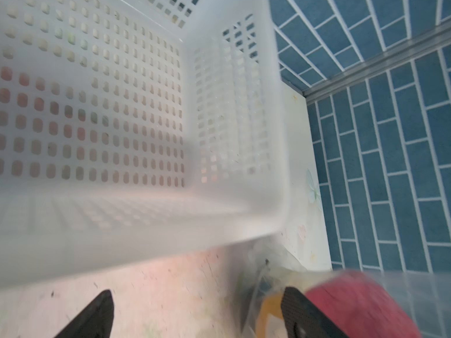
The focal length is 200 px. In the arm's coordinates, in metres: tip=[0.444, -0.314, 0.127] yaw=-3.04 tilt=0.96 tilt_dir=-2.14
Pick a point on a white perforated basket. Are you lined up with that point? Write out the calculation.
White perforated basket: pixel (106, 150)
Spot straight below the gripper: (111, 268)
Gap right in the image ≈ -0.015 m
Gap up in the image ≈ 0.098 m
Image right, in the arm's axes = (cos(yaw), sin(yaw)) = (cos(-3.04), sin(-3.04)) = (-0.995, -0.101)
Image up, in the arm's axes = (-sin(yaw), cos(yaw)) = (0.101, -0.995)
Move = gap right × image right + gap up × image up = -0.015 × (-0.995, -0.101) + 0.098 × (0.101, -0.995) = (0.025, -0.096) m
Target = tip + move = (0.444, -0.314) + (0.025, -0.096) = (0.469, -0.410) m
Distance to move = √(0.025² + (-0.096)²) = 0.099 m
Lined up (within 0.02 m)? 0.099 ≥ 0.02, so no
